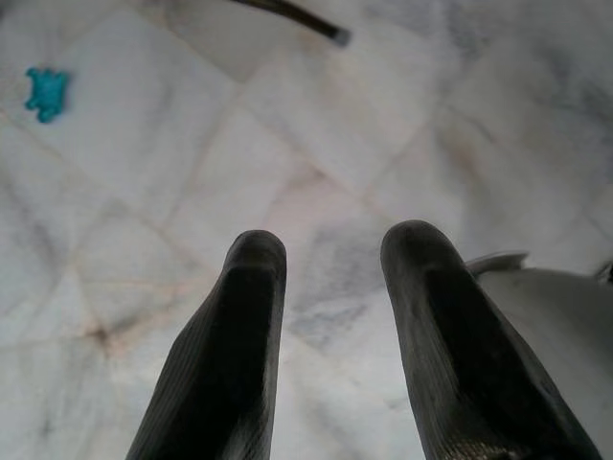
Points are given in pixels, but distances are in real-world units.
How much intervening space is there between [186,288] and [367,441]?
1.355ft

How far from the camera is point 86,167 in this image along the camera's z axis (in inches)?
29.63

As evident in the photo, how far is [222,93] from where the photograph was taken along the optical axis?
68.1cm

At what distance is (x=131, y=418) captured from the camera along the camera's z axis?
2.432 ft

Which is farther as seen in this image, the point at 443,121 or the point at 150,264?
the point at 150,264

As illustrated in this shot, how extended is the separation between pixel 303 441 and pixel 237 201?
1.426ft

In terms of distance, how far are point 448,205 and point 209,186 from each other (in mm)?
407

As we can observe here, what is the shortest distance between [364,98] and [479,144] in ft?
0.658

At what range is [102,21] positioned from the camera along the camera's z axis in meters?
0.791

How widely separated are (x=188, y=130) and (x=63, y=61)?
341 millimetres

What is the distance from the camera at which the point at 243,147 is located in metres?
0.675

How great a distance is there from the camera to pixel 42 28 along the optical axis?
0.804 metres

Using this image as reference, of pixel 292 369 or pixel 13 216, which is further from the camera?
pixel 13 216

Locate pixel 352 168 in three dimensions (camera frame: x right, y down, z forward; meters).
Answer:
(0.074, -0.106, 0.653)

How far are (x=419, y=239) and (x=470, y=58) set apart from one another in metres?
0.647

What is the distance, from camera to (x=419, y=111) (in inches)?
25.01

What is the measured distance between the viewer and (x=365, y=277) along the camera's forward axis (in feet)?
2.161

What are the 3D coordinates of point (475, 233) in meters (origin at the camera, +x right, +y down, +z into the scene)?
(0.271, 0.002, 0.634)

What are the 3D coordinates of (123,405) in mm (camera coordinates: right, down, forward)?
(-352, 330, 743)

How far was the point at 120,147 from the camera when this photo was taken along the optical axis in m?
0.738

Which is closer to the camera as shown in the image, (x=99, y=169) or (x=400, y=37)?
(x=400, y=37)
